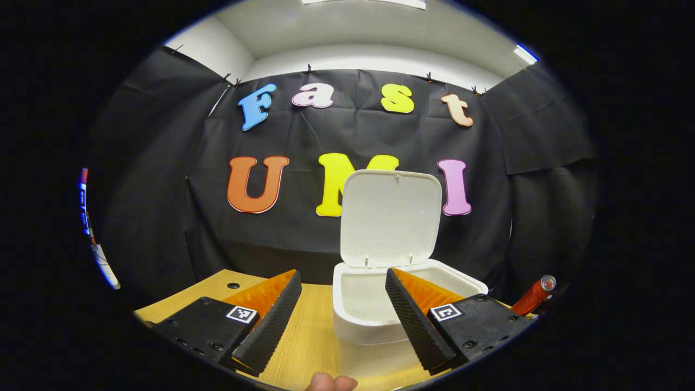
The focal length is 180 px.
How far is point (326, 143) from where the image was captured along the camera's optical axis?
0.711 meters

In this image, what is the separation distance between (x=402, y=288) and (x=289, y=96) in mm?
968

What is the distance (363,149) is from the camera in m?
0.703

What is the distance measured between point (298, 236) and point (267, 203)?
0.202m

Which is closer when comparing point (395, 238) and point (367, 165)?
point (395, 238)

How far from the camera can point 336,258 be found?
2.166 ft

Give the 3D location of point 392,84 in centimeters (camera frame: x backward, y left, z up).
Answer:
(-73.6, -26.0, 72.3)

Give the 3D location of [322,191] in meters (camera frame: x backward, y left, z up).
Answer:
(-0.694, 0.090, 0.034)

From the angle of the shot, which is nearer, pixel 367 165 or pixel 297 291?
pixel 297 291

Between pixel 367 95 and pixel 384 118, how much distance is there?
18.7cm

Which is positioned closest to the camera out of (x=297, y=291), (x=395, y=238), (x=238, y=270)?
(x=297, y=291)

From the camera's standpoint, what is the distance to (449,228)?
0.656 metres

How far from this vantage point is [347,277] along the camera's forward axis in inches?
10.27

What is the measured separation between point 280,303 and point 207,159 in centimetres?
88.2

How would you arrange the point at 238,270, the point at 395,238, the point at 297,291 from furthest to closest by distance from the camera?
the point at 238,270 > the point at 395,238 > the point at 297,291

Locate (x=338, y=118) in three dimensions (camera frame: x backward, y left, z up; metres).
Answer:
(-0.722, 0.031, 0.423)

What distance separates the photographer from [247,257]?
631 millimetres

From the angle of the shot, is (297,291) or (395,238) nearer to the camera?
(297,291)

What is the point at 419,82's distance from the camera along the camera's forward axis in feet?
2.427

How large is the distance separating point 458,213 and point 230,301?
0.811 m

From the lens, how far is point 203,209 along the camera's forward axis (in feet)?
2.002

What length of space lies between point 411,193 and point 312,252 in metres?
0.511

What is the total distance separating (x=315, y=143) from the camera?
710 millimetres
